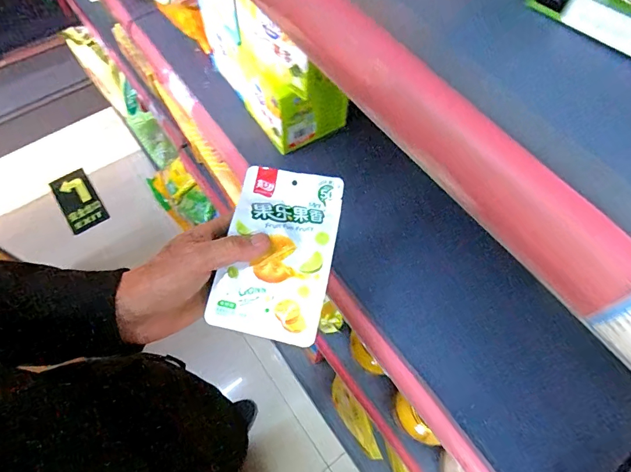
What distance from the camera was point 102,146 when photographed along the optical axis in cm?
175.0

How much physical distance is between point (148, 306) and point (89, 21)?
4.740 ft

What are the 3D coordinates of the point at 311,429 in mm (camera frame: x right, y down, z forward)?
(-14, 629, 1299)

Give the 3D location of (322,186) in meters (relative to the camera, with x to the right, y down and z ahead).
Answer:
(0.007, -0.047, 0.379)

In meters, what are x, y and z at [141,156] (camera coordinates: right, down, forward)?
(-0.746, -0.342, 1.710)

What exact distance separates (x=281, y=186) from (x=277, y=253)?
7.1 cm

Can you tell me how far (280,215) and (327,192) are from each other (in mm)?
49

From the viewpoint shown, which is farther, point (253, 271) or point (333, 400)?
point (333, 400)

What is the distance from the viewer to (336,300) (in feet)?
1.599

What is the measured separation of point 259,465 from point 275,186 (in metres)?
1.138

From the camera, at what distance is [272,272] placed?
0.343 m

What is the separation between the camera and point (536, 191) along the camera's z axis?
0.158 meters

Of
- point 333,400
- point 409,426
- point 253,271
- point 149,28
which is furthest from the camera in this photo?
point 333,400

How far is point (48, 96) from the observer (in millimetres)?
1665

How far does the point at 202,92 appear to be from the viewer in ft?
2.098

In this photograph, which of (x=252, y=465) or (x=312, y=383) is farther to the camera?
(x=252, y=465)

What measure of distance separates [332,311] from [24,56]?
1790mm

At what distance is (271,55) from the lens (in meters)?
0.450

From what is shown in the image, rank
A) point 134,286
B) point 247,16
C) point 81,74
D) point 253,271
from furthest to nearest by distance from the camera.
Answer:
1. point 81,74
2. point 247,16
3. point 253,271
4. point 134,286

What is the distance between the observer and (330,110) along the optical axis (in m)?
0.525

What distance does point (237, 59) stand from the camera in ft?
1.742

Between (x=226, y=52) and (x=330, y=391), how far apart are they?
0.860m

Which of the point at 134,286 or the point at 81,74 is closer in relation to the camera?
the point at 134,286
